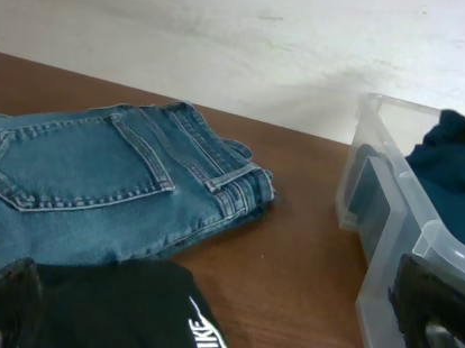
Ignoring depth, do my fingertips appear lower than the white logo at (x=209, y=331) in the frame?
No.
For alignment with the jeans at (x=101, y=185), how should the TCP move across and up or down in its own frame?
Left by 10.2 centimeters, down by 9.5 centimeters.
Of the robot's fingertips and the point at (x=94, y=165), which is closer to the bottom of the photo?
The robot's fingertips.
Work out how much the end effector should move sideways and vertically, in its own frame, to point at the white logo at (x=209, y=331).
Left by 0.7 centimeters, down by 13.5 centimeters.
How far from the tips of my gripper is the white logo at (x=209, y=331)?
16.0 centimeters.
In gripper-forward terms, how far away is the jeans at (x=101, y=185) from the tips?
19.3 centimeters.
